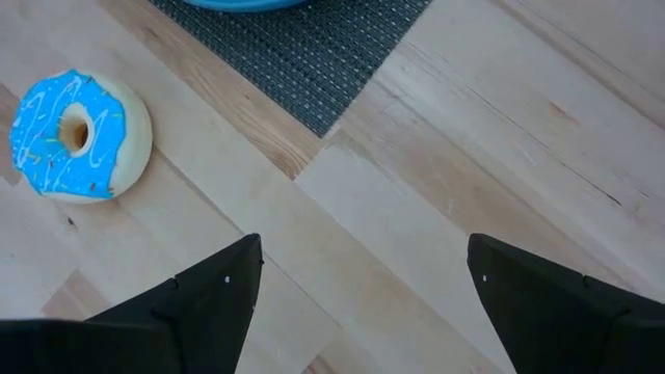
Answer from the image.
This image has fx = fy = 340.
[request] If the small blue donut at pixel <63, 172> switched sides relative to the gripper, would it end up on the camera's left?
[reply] No.
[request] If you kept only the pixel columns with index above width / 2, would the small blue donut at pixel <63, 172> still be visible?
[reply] No.
